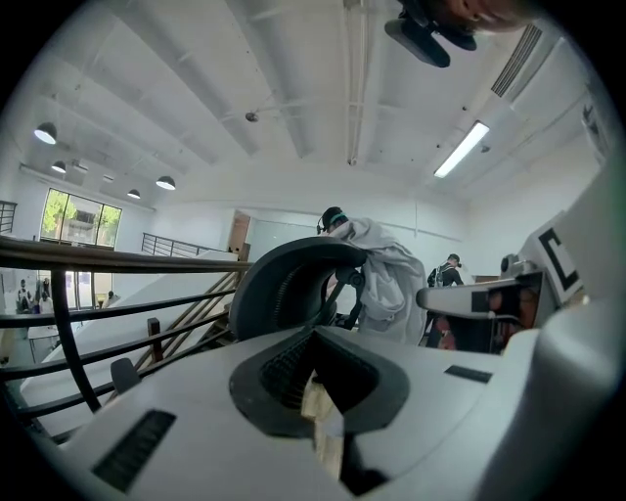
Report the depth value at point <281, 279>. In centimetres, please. approx. 18.2 cm
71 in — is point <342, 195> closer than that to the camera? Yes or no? no
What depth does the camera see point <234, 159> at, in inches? approx. 145.4 in
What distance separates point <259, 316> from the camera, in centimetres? approx. 16.7 cm
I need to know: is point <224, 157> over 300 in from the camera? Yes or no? no
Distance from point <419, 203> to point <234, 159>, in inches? approx. 198.4 in
